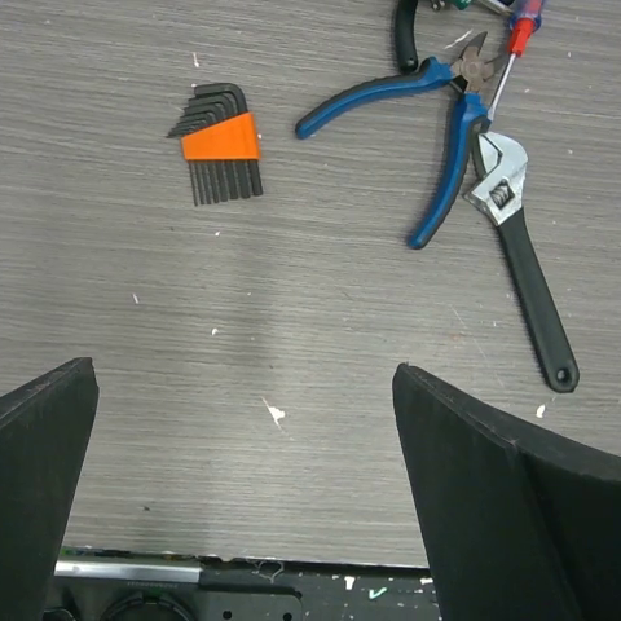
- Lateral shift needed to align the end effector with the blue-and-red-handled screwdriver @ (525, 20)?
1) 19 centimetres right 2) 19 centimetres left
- 1)
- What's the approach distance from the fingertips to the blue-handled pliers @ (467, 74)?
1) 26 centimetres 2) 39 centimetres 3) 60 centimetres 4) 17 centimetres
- 1)
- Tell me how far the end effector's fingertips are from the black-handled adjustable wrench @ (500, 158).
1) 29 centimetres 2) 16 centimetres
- 1)
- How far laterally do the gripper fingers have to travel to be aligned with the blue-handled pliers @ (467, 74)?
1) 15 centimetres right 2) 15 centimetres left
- 1)
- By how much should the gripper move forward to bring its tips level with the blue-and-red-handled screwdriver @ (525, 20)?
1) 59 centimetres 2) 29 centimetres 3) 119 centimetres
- 2)
